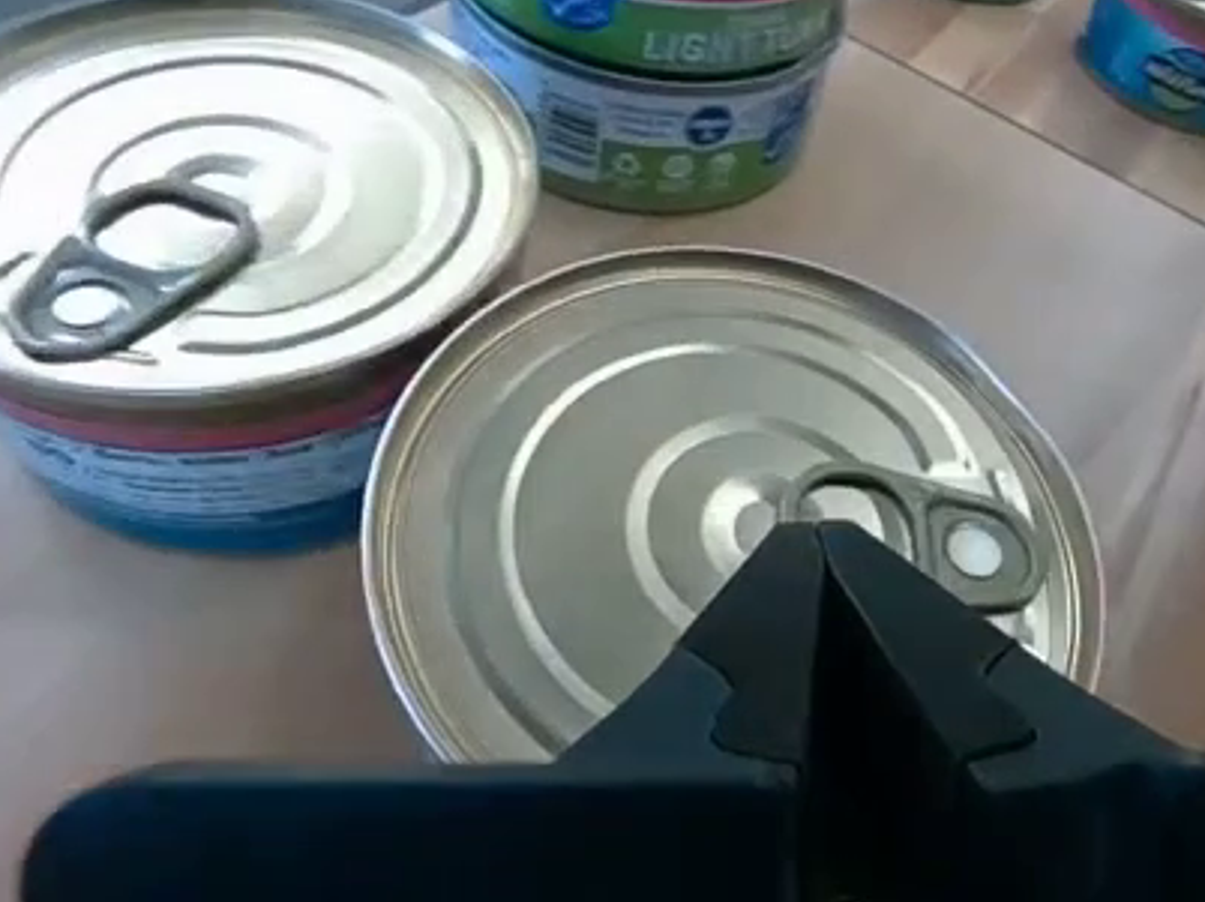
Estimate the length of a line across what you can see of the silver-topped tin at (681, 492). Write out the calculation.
Real size ≈ 8.6 cm
Edge pixels: (365, 534), (1052, 444)
Apparent size = √((1052 - 365)² + (534 - 444)²) = 693 px
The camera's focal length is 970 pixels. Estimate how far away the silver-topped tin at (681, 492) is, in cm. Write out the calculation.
Depth = focal length · real size / apparent size = 970 · 8.6 / 693 = 12.0 cm
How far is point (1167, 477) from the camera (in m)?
0.247
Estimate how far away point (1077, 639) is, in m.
0.114
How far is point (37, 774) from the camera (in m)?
0.121
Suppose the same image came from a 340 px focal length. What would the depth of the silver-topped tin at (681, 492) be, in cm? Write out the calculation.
Depth = focal length · real size / apparent size = 340 · 8.6 / 693 = 4.2 cm
